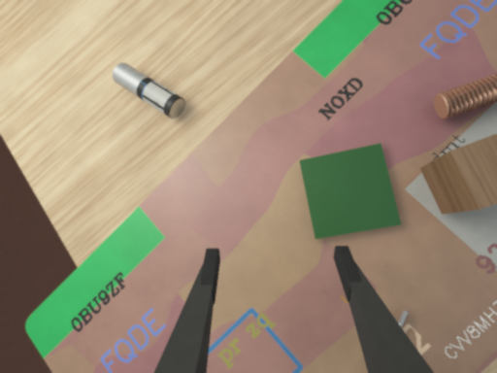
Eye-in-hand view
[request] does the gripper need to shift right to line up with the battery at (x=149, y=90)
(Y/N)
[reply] N
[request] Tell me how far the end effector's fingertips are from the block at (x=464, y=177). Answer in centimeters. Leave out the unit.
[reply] 12.1
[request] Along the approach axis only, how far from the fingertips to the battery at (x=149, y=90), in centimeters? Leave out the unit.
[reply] 14.6
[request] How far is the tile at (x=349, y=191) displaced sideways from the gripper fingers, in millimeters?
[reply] right: 62
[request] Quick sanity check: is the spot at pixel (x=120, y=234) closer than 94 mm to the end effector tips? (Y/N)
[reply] N
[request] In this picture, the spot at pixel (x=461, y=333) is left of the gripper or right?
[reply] right
